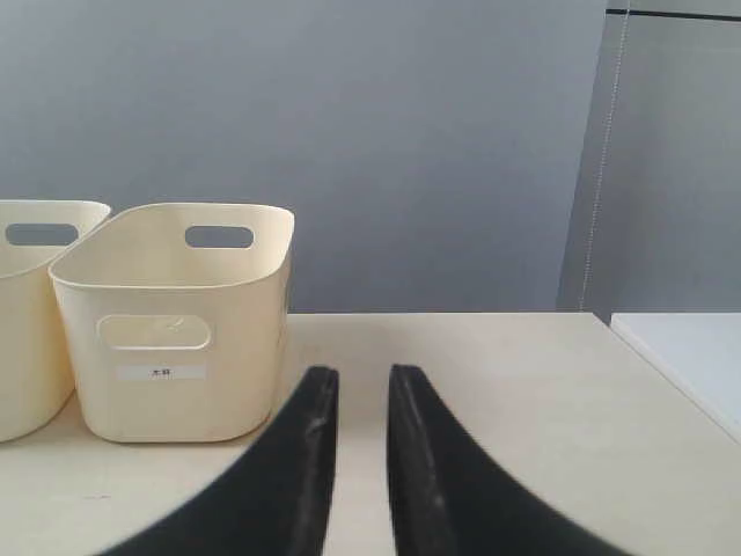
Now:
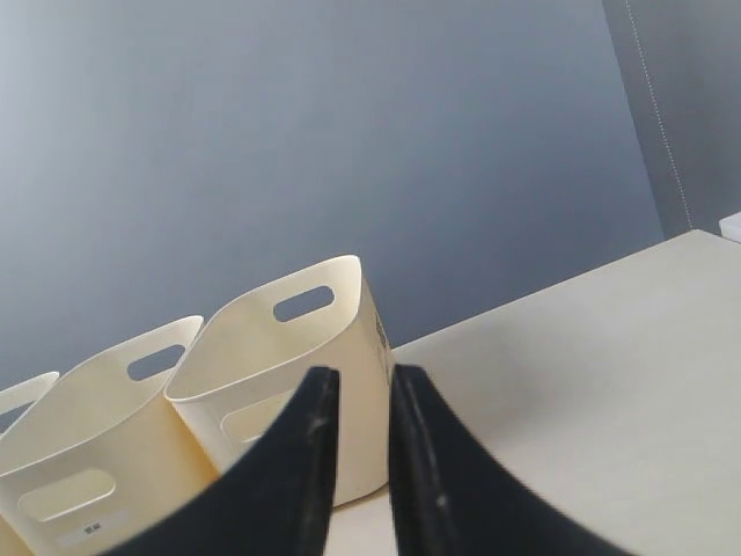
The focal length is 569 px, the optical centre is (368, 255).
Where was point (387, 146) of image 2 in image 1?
[355, 122]
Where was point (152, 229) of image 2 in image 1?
[85, 98]
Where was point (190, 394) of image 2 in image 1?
[77, 280]
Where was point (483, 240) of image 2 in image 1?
[405, 246]
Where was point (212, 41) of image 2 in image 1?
out of view
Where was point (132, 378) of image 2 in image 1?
[8, 239]
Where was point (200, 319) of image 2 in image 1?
[107, 209]
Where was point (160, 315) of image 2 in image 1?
[58, 188]
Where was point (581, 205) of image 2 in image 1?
[502, 251]
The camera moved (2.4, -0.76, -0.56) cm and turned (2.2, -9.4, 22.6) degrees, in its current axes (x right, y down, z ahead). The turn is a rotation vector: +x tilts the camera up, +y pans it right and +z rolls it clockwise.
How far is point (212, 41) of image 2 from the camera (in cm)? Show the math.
Same point in image 1: out of view, so can't triangulate
Depth ≈ 90.0 cm
